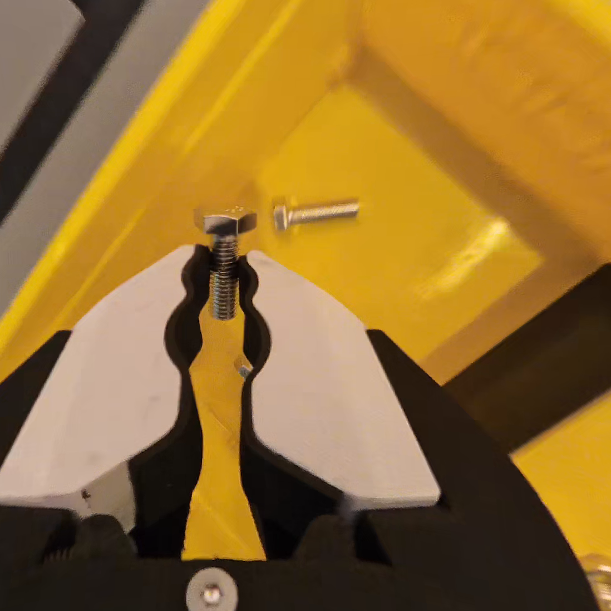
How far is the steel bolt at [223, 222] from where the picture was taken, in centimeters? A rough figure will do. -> 13 centimeters
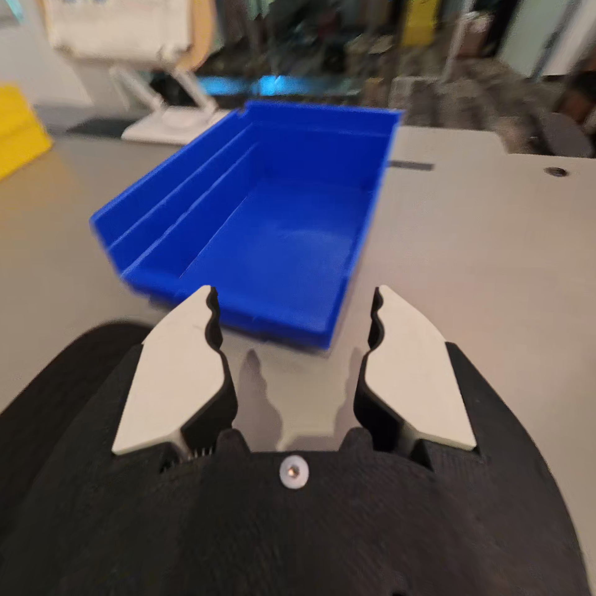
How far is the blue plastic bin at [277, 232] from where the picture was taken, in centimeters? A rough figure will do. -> 34 centimeters
